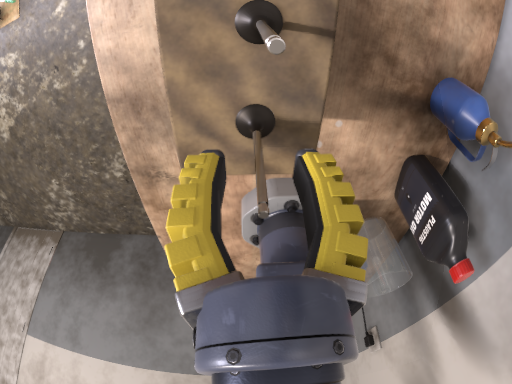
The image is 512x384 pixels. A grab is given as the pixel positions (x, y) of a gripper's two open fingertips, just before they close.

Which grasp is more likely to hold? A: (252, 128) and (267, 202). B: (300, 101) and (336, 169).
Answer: A

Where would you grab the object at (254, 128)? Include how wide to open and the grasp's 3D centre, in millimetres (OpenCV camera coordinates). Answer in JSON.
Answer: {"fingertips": [[233, 173], [284, 168]], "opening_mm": 27, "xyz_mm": [2, -11, 128]}

